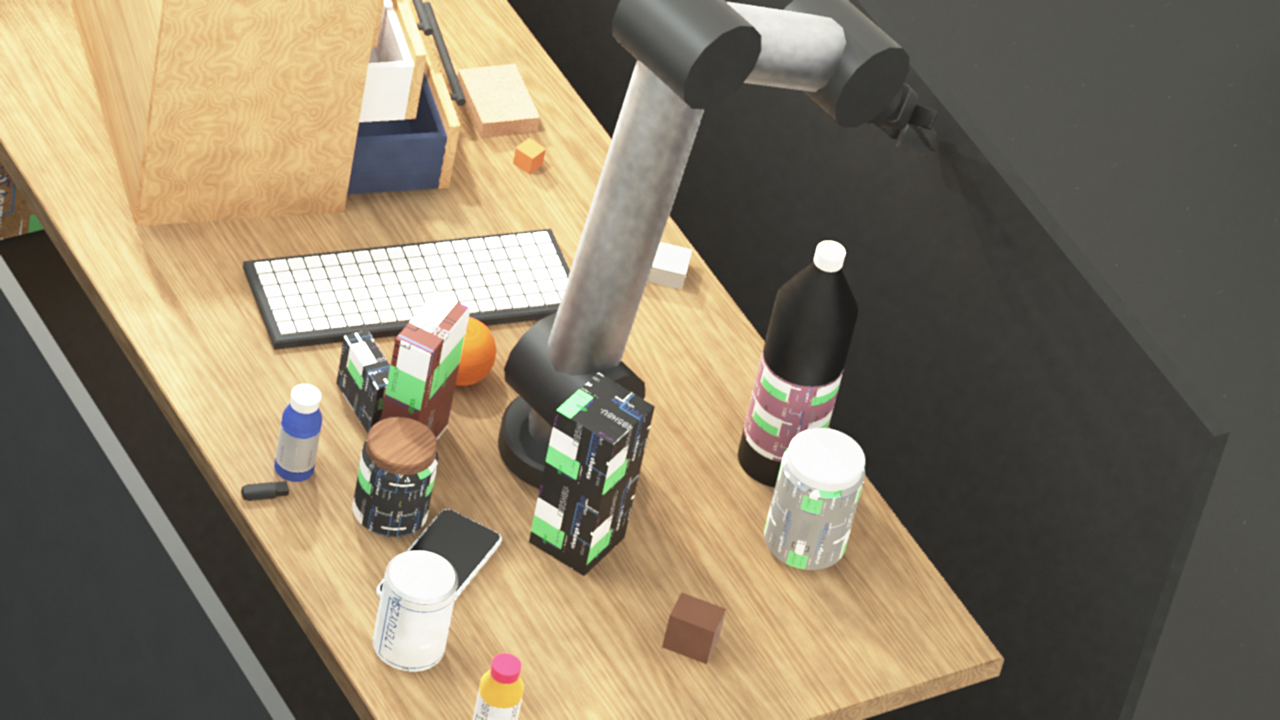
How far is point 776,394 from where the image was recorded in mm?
5451

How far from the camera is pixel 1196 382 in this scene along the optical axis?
22.666 ft

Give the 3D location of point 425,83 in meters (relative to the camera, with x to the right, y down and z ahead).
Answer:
(-0.241, -0.311, 5.782)

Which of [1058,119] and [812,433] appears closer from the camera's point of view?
[812,433]

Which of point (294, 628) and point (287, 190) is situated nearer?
point (287, 190)

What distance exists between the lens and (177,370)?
18.104ft

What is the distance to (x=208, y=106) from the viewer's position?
5.571m

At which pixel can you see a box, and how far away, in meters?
[363,377], 5.471 meters

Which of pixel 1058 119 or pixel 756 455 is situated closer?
pixel 756 455

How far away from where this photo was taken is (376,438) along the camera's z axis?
5.339 metres

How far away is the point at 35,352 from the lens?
525.1cm

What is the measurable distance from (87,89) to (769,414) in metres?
0.912

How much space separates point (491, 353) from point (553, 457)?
25.3 centimetres

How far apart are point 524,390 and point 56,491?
0.510 m

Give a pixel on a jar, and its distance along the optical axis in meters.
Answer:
[396, 477], 5.327 meters

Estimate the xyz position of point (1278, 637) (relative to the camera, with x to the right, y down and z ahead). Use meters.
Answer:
(0.817, 0.355, 6.587)

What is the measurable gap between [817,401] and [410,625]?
53.6cm

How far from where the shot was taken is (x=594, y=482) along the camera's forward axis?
5308 millimetres

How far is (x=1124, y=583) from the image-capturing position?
5.521 meters
